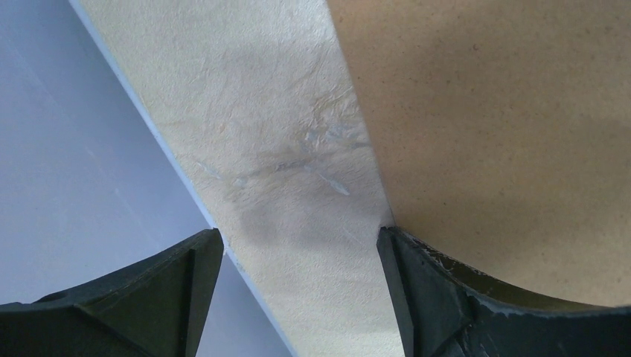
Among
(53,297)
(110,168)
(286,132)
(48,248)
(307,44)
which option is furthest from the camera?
(110,168)

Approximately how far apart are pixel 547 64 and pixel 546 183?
45 millimetres

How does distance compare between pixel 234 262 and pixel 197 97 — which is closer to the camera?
pixel 197 97

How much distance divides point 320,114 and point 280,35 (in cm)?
3.3

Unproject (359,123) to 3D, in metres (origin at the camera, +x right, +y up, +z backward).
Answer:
(0.015, 0.023, -0.126)

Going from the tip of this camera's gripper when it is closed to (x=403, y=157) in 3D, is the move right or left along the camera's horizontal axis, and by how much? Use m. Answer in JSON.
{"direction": "right", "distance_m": 0.041}

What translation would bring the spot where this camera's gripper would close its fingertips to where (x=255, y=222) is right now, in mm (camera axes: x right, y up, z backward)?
(-26, 4, -19)

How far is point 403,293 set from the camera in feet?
0.415

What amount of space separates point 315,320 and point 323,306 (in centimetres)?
1.6

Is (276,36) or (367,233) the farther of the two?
(367,233)

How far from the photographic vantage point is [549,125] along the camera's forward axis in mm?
110

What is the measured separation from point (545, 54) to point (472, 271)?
0.072 m

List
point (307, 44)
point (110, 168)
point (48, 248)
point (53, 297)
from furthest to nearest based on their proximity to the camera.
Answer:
point (110, 168) → point (48, 248) → point (307, 44) → point (53, 297)

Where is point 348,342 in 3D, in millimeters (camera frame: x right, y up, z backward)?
(18, -102, -202)

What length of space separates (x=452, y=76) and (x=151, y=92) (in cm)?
12.5

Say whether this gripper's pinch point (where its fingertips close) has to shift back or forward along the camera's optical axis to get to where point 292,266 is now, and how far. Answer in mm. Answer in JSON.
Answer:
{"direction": "forward", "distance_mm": 29}

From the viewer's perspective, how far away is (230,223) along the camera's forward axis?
0.172m

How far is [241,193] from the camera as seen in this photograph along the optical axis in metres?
0.159

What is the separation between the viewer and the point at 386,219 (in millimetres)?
146

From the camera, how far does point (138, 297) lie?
0.081 meters

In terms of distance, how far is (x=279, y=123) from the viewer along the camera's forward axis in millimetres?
134

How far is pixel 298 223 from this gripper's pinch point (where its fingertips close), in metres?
0.013

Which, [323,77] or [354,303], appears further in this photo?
[354,303]

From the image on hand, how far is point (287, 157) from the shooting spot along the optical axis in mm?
142

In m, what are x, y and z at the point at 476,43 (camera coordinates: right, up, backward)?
(0.051, 0.045, -0.103)

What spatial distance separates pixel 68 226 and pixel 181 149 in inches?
3.00

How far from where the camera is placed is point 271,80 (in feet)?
0.411
